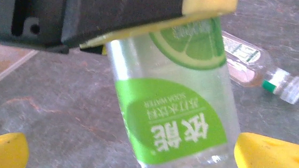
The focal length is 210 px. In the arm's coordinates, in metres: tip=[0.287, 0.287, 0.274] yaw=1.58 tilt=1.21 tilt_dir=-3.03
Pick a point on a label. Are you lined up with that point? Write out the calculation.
Label: pixel (173, 122)
Going straight down, the gripper lands at: (132, 144)
Offset right in the picture ~ 0.020 m
Offset up in the picture ~ 0.006 m
Picture right, in the arm's axes = (cos(yaw), sin(yaw)) = (cos(1.58), sin(1.58)) = (-0.009, 1.000)
Picture up, in the arm's axes = (-sin(yaw), cos(yaw)) = (-1.000, -0.009)
Move = offset right * picture right + offset up * picture up = 0.020 * (-0.009, 1.000) + 0.006 * (-1.000, -0.009) = (-0.006, 0.020) m
New position = tip + move = (0.287, 0.287) + (-0.006, 0.020) = (0.281, 0.307) m
Distance to move = sqrt((-0.006)**2 + 0.020**2) = 0.021 m
Lined up (within 0.02 m)? 0.021 >= 0.02, so no
